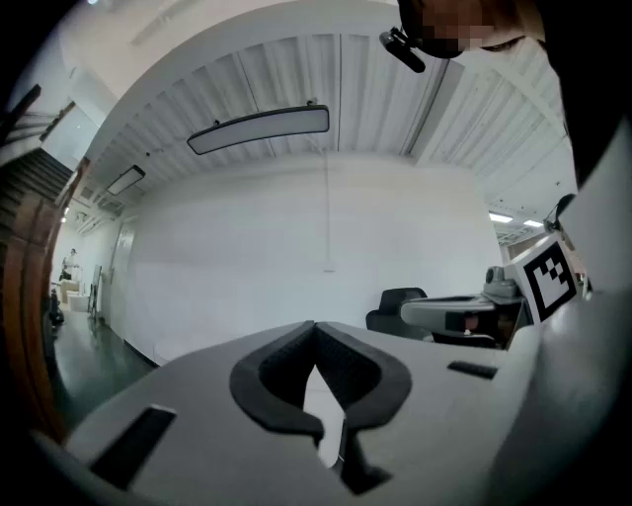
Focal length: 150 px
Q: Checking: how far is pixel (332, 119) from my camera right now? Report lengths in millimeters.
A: 1154 mm.
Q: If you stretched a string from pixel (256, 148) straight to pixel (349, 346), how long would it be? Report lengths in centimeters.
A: 200.0 cm.
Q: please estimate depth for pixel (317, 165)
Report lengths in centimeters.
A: 147.9 cm.
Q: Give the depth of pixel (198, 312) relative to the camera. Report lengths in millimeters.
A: 1115 mm.
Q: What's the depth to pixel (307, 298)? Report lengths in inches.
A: 43.0 in.
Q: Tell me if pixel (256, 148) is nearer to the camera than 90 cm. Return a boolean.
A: False
